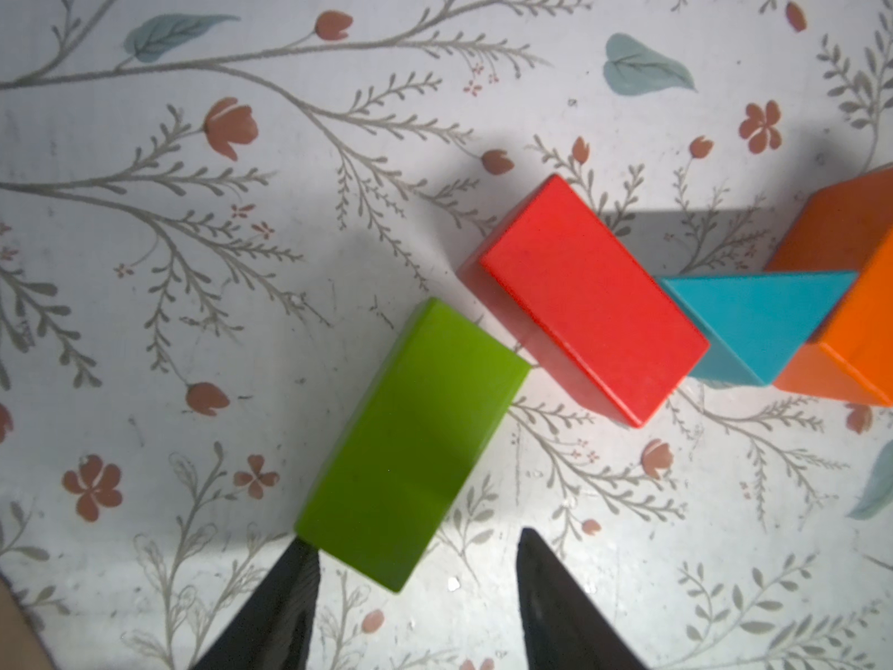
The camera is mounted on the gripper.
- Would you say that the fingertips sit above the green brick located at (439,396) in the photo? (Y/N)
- N
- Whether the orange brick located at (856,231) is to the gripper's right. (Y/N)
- Y
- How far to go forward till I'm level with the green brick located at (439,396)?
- 1.0 centimetres
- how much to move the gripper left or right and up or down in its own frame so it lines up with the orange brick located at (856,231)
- right by 12.6 centimetres, up by 6.4 centimetres
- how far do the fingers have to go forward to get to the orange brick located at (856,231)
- 4.5 centimetres
